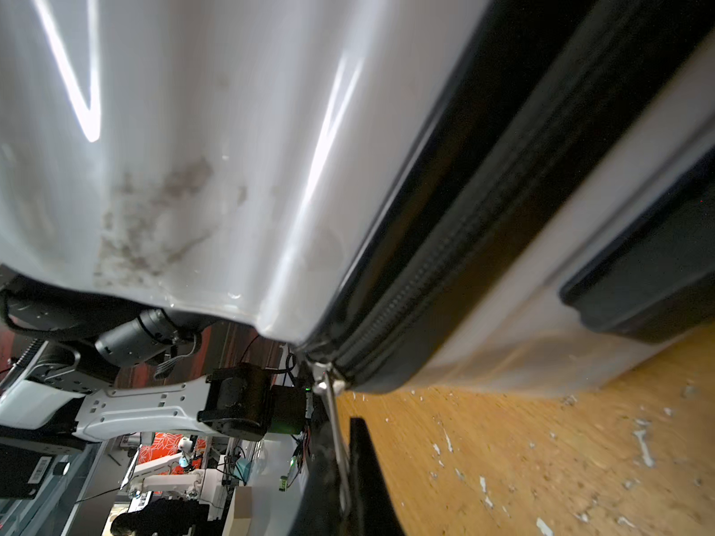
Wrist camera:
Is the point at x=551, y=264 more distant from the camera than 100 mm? no
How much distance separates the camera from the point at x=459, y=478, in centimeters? 20.0 cm or so.
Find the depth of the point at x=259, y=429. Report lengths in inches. Close to 15.5 in.
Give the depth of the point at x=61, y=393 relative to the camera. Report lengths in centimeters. Estimated at 30.0 cm.
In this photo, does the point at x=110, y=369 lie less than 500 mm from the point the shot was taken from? yes
